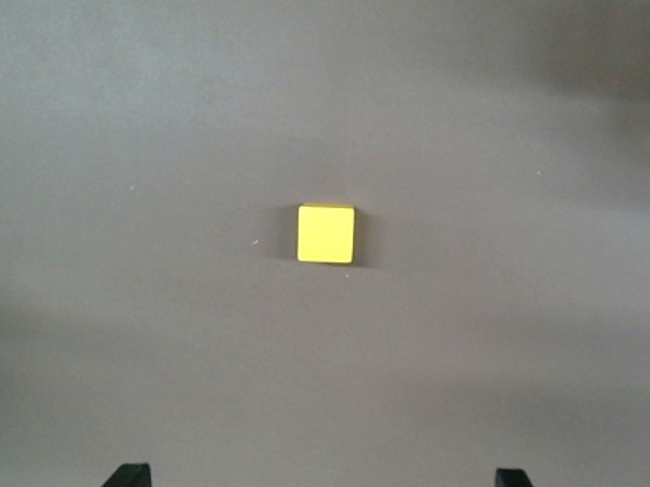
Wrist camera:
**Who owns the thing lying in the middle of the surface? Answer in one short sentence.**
I can't tell from the photo who owns it.

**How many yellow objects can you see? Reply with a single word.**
One

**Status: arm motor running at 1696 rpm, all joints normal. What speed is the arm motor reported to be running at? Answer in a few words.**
1696 rpm

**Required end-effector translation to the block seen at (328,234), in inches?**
The block seen at (328,234) is 1 inch to the left, 2 inches up and 15 inches forward.

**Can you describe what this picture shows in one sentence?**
A small yellow block sits alone near the middle of a plain grey-brown surface, with two dark gripper tips just visible at the bottom edge.

